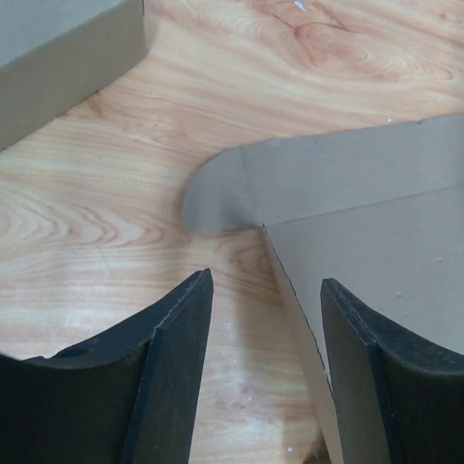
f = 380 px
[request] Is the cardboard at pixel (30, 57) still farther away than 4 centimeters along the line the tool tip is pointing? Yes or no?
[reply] Yes
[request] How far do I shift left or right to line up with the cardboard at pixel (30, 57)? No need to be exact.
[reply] The left-right offset of the cardboard at pixel (30, 57) with respect to the end effector is 11 centimeters left.
